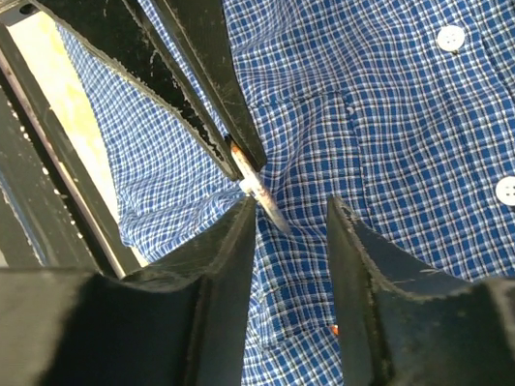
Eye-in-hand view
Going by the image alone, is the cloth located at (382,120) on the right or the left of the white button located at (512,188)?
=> left
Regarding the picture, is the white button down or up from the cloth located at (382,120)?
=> down
